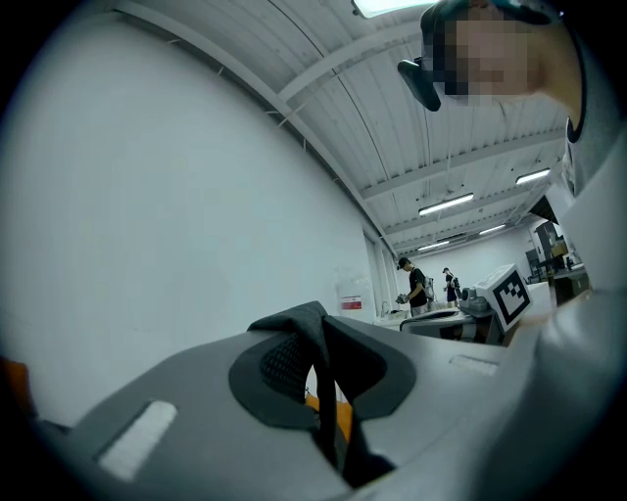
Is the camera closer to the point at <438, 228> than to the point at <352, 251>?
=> no
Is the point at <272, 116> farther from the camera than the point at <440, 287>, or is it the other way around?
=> point at <440, 287>
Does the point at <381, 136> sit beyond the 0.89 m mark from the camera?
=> yes
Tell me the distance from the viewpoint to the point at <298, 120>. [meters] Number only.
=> 1.08
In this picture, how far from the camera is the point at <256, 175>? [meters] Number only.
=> 0.78
